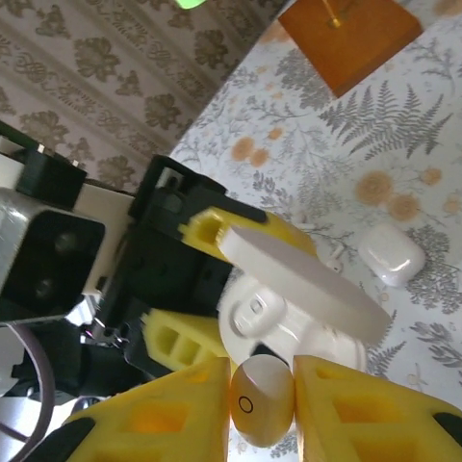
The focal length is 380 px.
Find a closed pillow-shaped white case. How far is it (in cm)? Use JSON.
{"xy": [392, 256], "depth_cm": 33.6}
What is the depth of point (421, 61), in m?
0.421
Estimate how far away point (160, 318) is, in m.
0.160
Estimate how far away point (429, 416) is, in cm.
6.2
